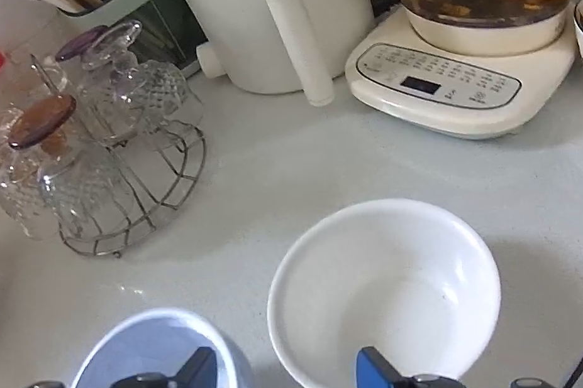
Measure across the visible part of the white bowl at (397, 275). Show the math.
Real size ≈ 12.0 cm
Edges: (269, 333), (495, 263)
Apparent size = √((495 - 269)² + (333 - 263)²) = 237 px
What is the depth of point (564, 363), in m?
0.218
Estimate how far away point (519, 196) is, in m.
0.290
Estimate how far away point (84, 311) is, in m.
0.364
